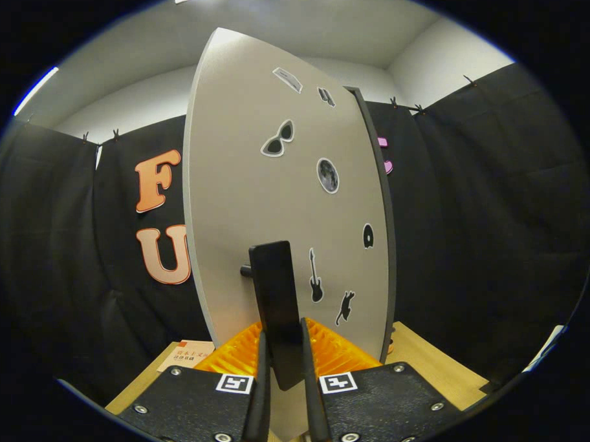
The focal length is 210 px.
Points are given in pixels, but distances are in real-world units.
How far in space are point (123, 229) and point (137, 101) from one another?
97.0 cm

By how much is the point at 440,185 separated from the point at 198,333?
1.545 metres

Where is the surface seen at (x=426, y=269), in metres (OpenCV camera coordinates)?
(0.687, 0.279, 0.929)

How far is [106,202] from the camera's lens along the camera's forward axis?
77.9 cm

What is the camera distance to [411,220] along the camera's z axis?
3.093 feet

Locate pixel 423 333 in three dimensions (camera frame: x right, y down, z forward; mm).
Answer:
(771, 743, 907)

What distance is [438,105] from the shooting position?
877 millimetres

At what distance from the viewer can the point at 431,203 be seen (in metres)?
0.956

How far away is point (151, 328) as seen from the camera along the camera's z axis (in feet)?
2.473

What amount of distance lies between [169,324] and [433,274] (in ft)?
4.536

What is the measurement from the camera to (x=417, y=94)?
3.586 feet

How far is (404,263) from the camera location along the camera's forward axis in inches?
36.34

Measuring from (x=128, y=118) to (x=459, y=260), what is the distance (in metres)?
2.145

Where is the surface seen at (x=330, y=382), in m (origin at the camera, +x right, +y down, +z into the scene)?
(0.015, 0.070, 0.057)

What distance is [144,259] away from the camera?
79.1 centimetres

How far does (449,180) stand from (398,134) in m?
0.410

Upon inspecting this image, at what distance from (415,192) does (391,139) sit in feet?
1.143

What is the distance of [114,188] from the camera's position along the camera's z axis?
793mm
